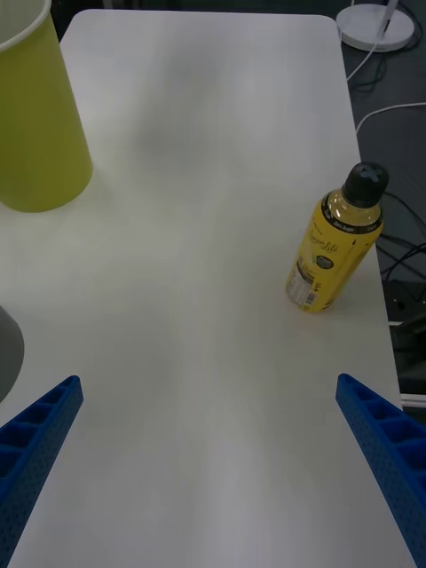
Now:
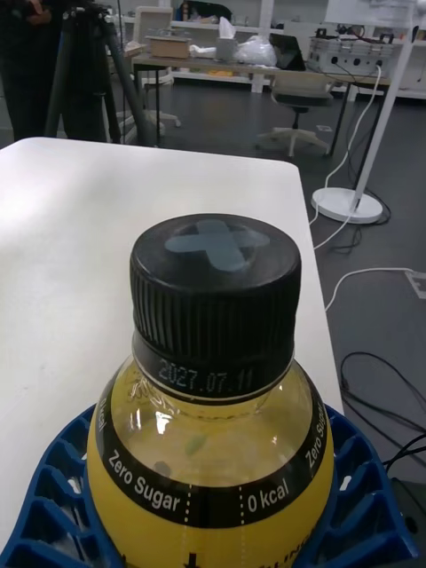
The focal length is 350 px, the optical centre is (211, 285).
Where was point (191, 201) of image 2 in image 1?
[252, 75]
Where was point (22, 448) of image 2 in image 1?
[214, 248]
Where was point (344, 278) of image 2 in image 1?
[365, 119]
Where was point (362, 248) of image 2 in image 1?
[386, 83]
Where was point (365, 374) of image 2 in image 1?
hidden
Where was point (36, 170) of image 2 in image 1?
[113, 54]
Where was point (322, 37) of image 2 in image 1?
out of view
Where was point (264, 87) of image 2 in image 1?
out of view
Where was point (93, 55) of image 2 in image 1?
out of view
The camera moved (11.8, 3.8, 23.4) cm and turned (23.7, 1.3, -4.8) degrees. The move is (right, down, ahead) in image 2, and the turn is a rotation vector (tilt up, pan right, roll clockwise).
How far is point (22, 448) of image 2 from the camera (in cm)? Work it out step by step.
Same point in image 1: (214, 248)
Lens distortion: small
Without the rotation = (214, 248) rotated by (-23.7, -1.3, 4.8) degrees = (203, 396)
Shift in x = 203 - 22 = 181 px
Pixels from centre = 203 - 211 = -8 px
Depth = (focal length * move right - pixels from centre * move ahead) / shift = (350 * 11.8 - (-8) * 23.4) / 181 = (4130 - (-187.2)) / 181 = 4317.2 / 181 = 23.9 cm
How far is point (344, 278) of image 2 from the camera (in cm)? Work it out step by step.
Same point in image 1: (365, 119)
Lens distortion: small
Without the rotation = (365, 119) rotated by (-23.7, -1.3, 4.8) degrees = (349, 287)
Shift in y = 287 - 278 = 9 px, too small to triangulate
Depth ≈ 168.9 cm
